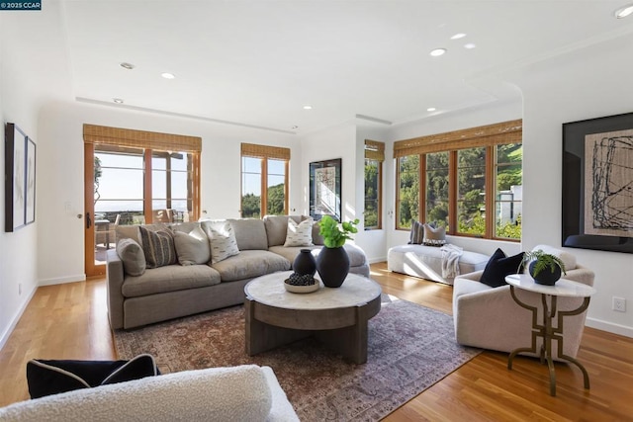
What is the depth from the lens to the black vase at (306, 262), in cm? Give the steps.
Edges: (304, 248), (304, 275)
True size across the view: about 23.1 cm
Size in the image = 275 - 248 = 27 px
Focal length: about 320 px
Distance from the camera = focal length * true size / size in the image = 320 * 23.1 / 27 = 273.8 cm
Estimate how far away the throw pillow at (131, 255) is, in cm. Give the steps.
Edges: (124, 238), (139, 276)
True size across the view: about 38.0 cm
Size in the image = sqrt((139 - 124)^2 + (276 - 238)^2) = 41 px
Distance from the camera = focal length * true size / size in the image = 320 * 38.0 / 41 = 296.6 cm
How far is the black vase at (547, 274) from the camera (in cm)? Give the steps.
Edges: (529, 272), (562, 272)
True size across the view: about 21.7 cm
Size in the image = 562 - 529 = 33 px
Distance from the camera = focal length * true size / size in the image = 320 * 21.7 / 33 = 210.4 cm
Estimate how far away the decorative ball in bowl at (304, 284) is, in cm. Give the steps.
Edges: (283, 281), (320, 286)
True size across the view: about 30.2 cm
Size in the image = sqrt((320 - 283)^2 + (286 - 281)^2) = 37 px
Distance from the camera = focal length * true size / size in the image = 320 * 30.2 / 37 = 261.2 cm
